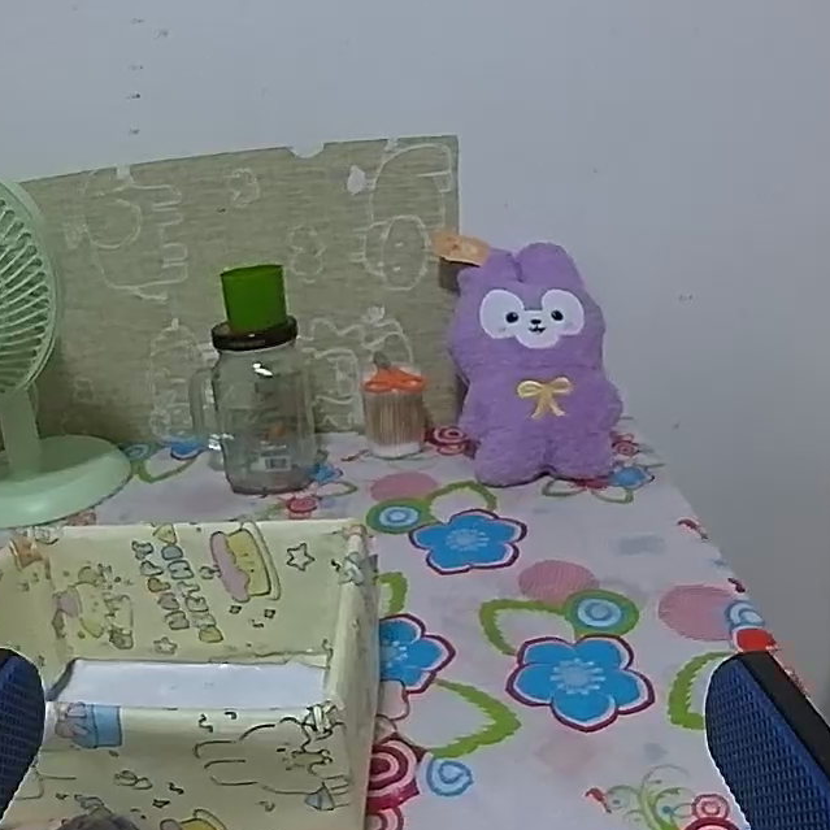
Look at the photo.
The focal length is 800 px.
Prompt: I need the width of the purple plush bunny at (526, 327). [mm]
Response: 124mm.

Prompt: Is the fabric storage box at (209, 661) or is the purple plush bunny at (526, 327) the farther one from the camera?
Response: The purple plush bunny.

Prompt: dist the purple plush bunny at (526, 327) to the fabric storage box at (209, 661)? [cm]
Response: 39.1cm.

